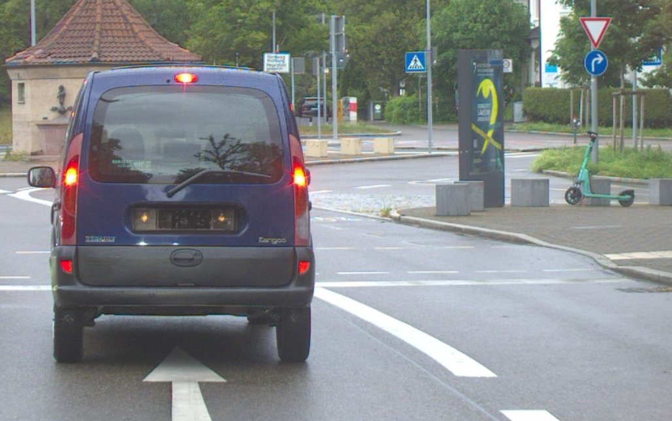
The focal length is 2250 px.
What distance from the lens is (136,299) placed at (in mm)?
13310

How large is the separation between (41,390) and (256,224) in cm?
161

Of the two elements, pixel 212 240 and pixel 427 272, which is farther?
pixel 427 272

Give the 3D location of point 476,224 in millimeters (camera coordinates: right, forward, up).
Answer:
(1878, 30086, -187)

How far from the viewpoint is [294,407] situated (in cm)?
1237

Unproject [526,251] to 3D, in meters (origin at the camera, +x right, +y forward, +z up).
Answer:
(2.16, 25.67, -0.46)

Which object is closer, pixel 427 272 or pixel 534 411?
pixel 534 411

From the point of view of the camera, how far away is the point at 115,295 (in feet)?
43.6

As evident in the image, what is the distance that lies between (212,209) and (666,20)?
4532cm

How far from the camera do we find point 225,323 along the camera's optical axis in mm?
13442

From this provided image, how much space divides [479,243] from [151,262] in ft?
46.0

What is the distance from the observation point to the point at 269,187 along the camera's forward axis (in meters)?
13.3

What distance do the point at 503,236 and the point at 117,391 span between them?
16138mm

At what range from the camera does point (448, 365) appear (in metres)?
14.1

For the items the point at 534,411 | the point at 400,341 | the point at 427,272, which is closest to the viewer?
the point at 534,411

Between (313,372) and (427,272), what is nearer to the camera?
(313,372)

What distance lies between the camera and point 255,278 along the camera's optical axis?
1336 cm

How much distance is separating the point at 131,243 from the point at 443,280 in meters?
8.49

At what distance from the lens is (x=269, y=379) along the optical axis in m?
13.4

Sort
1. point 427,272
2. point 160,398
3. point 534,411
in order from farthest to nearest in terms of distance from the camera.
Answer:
point 427,272
point 160,398
point 534,411

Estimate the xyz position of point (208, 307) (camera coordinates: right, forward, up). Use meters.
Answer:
(-0.75, 13.25, -0.57)

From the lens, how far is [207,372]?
44.8ft

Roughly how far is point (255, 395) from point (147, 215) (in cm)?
128
